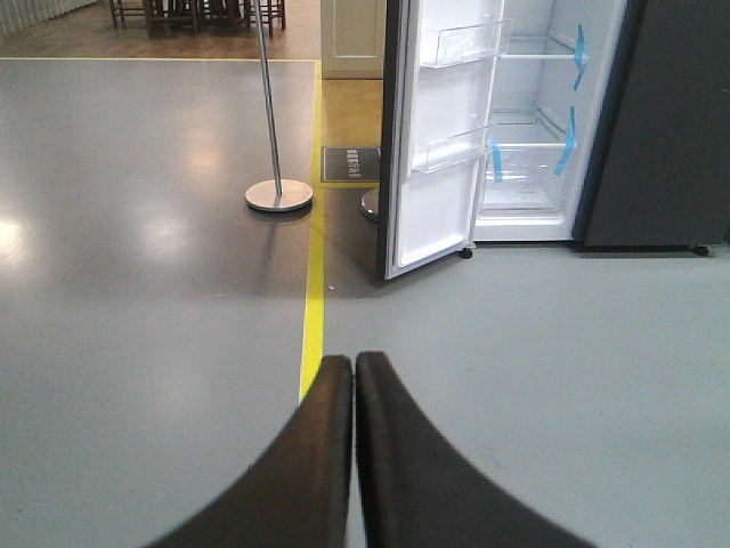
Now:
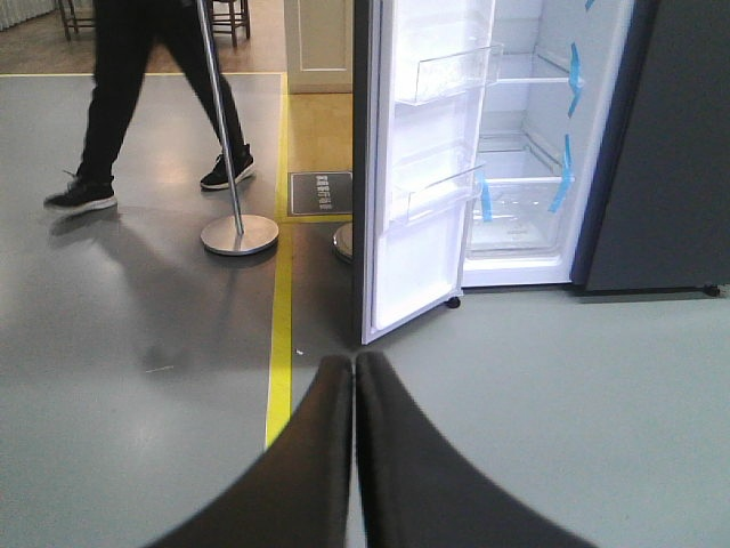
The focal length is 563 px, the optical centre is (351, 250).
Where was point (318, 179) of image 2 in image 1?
[349, 153]
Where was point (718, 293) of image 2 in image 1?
[706, 253]
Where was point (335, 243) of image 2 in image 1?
[363, 205]
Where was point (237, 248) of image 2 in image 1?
[277, 205]
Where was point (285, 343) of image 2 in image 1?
[319, 280]
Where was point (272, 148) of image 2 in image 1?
[306, 126]
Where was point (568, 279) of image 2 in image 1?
[570, 236]
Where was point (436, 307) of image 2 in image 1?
[450, 254]
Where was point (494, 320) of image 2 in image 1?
[501, 268]
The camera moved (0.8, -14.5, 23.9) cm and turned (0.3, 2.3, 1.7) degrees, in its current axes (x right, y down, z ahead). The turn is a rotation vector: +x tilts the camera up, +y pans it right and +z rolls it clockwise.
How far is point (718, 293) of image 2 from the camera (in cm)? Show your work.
Same point in image 1: (706, 253)
Lens distortion: small
Without the rotation = (706, 253) rotated by (-0.3, -2.3, -1.7) degrees = (675, 246)
Shift in y = 246 - 293 = -47 px
Pixels from centre = 246 - 250 = -4 px
Depth = (focal length × move down - pixels from centre × move ahead) / shift = (563 × (-14.5) - (-4) × 23.9) / (-47) = (-8163.5 - (-95.6)) / (-47) = -8067.9 / (-47) = 171.7 cm
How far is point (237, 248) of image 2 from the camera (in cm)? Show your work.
Same point in image 1: (277, 205)
Lens distortion: small
Without the rotation = (277, 205) rotated by (-0.3, -2.3, -1.7) degrees = (253, 210)
Shift in y = 210 - 248 = -38 px
Pixels from centre = 210 - 250 = -40 px
Depth = (focal length × move down - pixels from centre × move ahead) / shift = (563 × (-14.5) - (-40) × 23.9) / (-38) = (-8163.5 - (-956)) / (-38) = -7207.5 / (-38) = 189.7 cm
